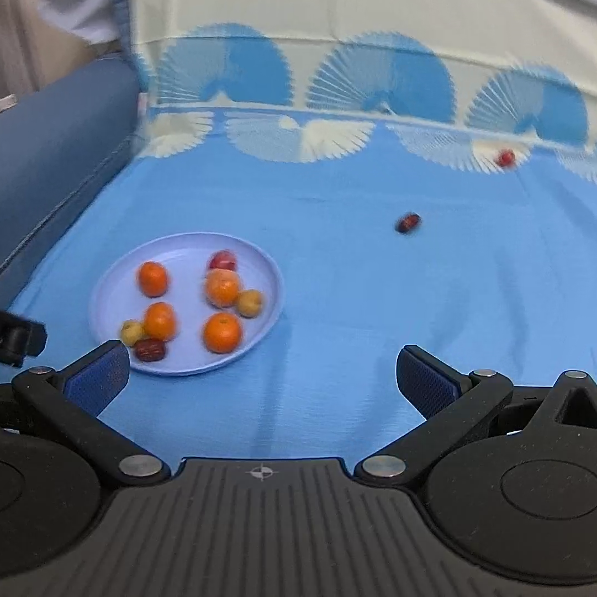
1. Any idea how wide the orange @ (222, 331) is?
1.5in
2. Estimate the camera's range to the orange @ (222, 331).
14.2in
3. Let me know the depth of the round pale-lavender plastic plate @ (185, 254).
18.8in
